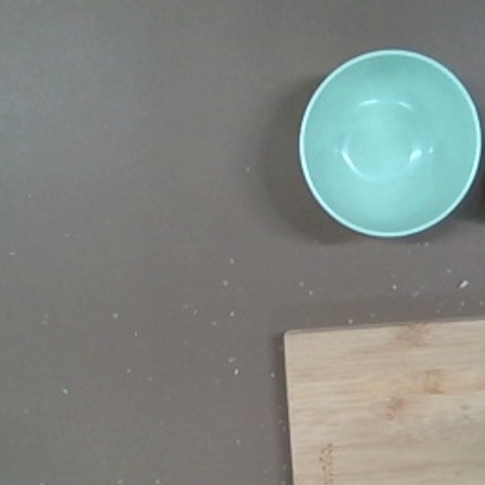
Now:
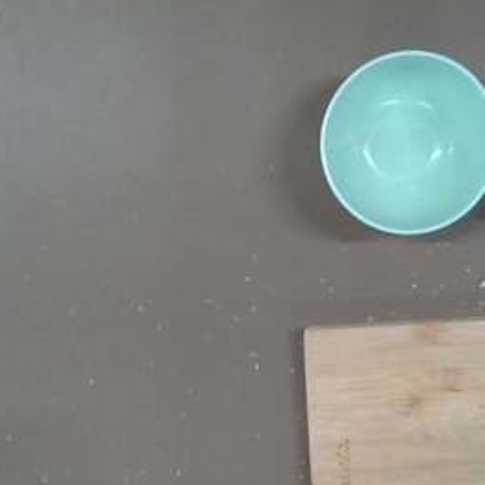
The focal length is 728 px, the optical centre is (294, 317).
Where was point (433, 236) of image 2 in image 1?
[413, 238]
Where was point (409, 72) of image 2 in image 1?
[387, 71]
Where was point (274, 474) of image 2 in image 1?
[255, 481]
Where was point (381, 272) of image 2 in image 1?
[361, 274]
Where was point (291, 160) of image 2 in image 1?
[268, 161]
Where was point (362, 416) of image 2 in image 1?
[344, 420]
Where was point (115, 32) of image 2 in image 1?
[84, 31]
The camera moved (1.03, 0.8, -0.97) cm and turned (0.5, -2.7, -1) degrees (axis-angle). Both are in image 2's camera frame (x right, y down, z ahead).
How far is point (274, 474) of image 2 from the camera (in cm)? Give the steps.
In image 1: (255, 481)
Lens distortion: small
Corrected for the turn = (255, 481) rotated by (-0.5, 2.7, 1) degrees = (286, 487)
Shift in y = 487 - 474 = 13 px
Pixels from centre = 487 - 317 = 170 px
Depth = (focal length × move down - pixels from centre × move ahead) / shift = (728 × 0.8 - 170 × (-0.97)) / 13 = (582.4 - (-164.9)) / 13 = 747.3 / 13 = 57.5 cm
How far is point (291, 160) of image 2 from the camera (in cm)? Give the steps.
In image 1: (268, 161)
Lens distortion: small
Corrected for the turn = (268, 161) rotated by (-0.5, 2.7, 1) degrees = (305, 168)
Shift in x = 305 - 291 = 14 px
Pixels from centre = 305 - 294 = 11 px
Depth = (focal length × move right - pixels from centre × move ahead) / shift = (728 × 1.03 - 11 × (-0.97)) / 14 = (749.84 - (-10.67)) / 14 = 760.51 / 14 = 54.3 cm
